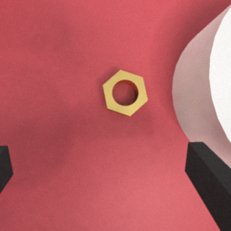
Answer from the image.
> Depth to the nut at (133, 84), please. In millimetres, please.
about 126 millimetres
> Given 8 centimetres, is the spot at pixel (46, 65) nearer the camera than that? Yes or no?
no
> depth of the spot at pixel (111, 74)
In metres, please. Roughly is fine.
about 0.14 metres
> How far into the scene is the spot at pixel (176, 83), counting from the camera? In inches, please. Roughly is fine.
about 5 inches
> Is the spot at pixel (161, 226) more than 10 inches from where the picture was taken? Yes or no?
no
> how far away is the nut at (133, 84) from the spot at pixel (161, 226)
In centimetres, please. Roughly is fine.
about 10 centimetres
